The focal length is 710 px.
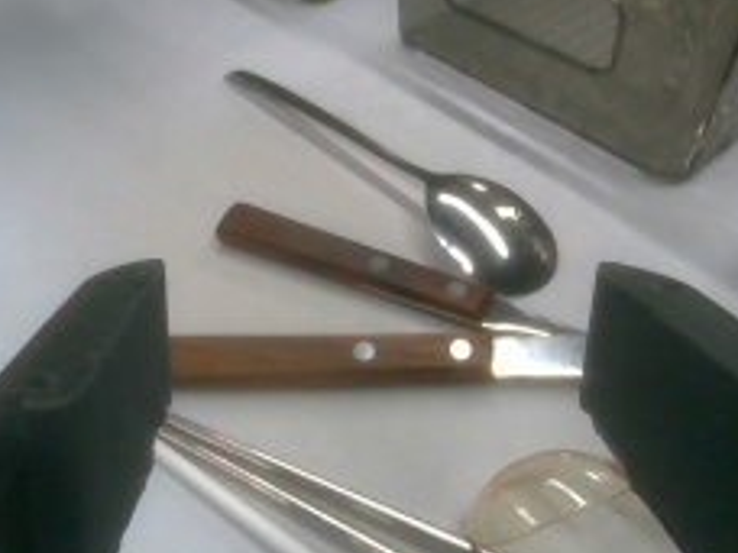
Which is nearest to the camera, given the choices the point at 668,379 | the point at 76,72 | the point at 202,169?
the point at 668,379

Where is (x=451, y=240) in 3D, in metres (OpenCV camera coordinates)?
(0.027, -0.012, 0.240)

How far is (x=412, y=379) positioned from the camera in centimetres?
20.5

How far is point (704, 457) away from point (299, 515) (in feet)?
0.416

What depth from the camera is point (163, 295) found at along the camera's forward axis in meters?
0.097

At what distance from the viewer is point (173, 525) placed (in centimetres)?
18.4

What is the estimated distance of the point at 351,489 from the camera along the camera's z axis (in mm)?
189

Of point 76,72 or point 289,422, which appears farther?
point 76,72

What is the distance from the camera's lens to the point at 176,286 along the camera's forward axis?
239 millimetres

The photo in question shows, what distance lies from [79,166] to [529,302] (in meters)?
0.190

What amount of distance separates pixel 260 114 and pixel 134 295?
0.231 metres

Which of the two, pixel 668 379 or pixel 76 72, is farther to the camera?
pixel 76 72

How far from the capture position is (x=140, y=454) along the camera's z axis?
8.7 centimetres

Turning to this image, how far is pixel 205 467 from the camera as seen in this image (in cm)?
19.4

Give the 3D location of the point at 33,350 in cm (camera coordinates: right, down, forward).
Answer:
(-3.6, 0.8, 7.4)

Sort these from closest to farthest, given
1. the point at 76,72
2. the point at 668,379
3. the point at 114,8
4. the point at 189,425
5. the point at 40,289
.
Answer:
1. the point at 668,379
2. the point at 189,425
3. the point at 40,289
4. the point at 76,72
5. the point at 114,8

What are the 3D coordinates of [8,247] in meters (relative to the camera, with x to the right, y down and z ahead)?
(-0.137, -0.011, 0.256)

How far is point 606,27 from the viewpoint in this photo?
0.243 metres

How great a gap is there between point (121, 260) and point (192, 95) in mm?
104

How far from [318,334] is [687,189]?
145 millimetres

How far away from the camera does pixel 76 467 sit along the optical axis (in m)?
0.067

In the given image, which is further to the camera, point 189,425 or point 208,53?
point 208,53
